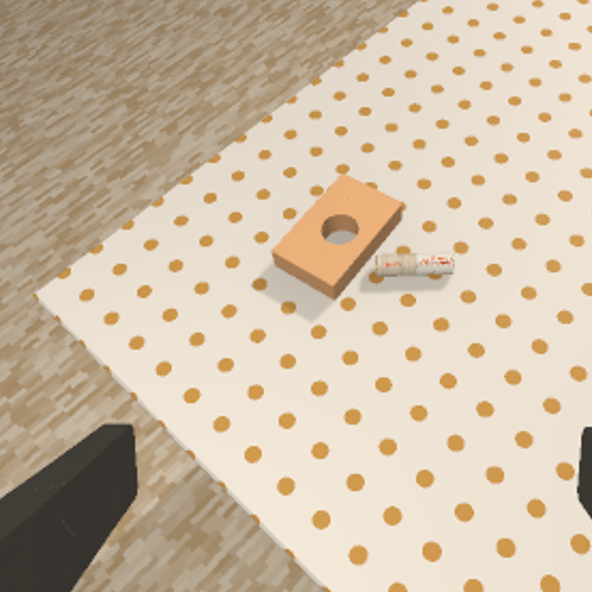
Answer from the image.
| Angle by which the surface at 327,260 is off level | 0° |
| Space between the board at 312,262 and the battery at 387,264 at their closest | 6 millimeters |
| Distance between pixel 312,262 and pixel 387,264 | 48 millimeters |
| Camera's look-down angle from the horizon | 57° |
